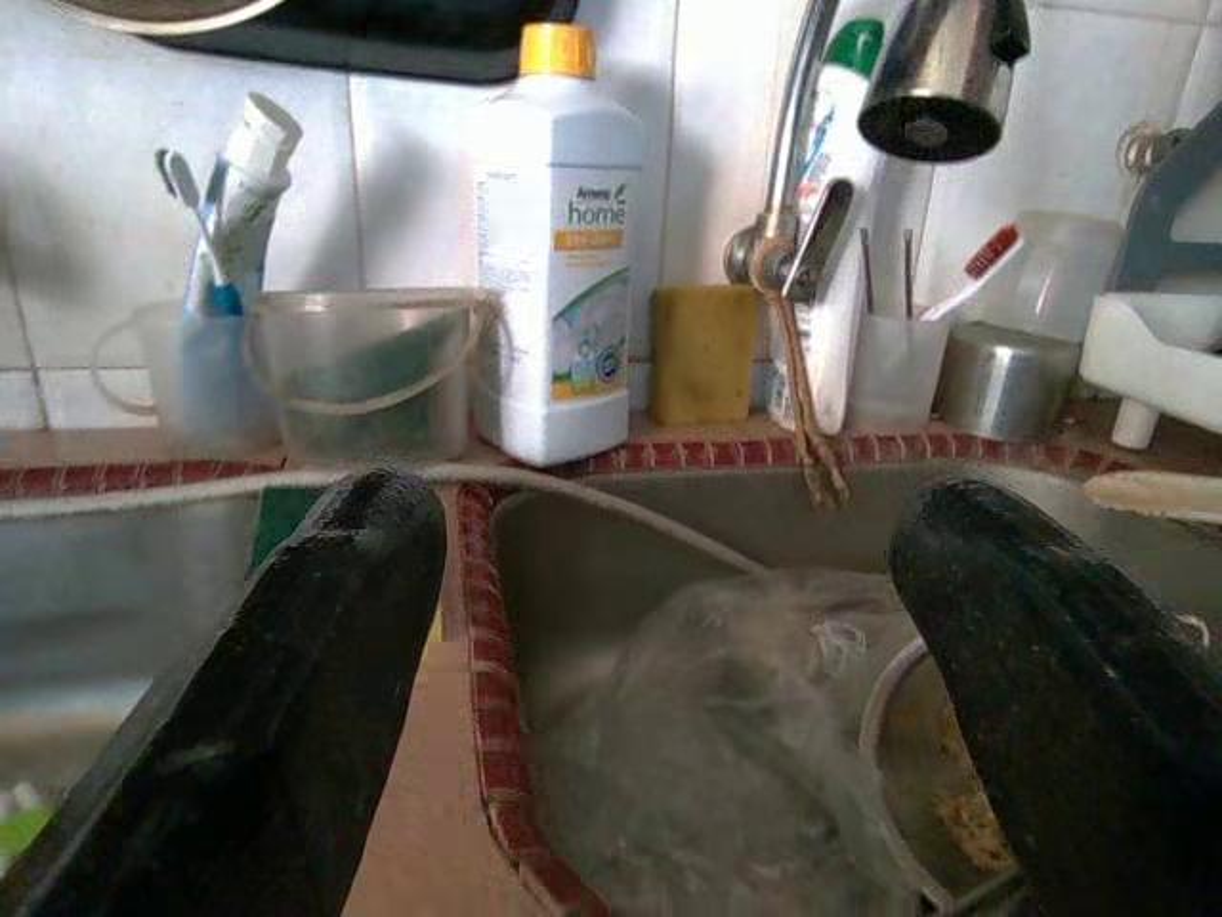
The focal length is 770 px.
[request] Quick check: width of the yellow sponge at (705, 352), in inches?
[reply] It measures about 2.7in.
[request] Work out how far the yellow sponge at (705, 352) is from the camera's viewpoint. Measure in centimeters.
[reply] Somewhere near 49.8cm.
